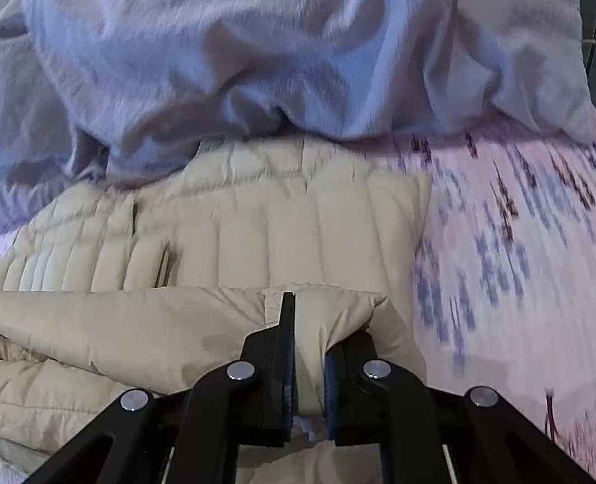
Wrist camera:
What's the depth of the sheet @ (561, 272) in this frame in centimeters? Leave out the unit.
23.0

What's the z-distance of the jacket @ (253, 216) from the camera in centimeters? Leave out the unit.
31.4

Distance from the jacket @ (253, 216) to the sheet @ (561, 272) in centimeters? Leave out the unit.
28.1

In terms of distance to the camera, which is greater: point (285, 198) or point (269, 46)?
point (285, 198)

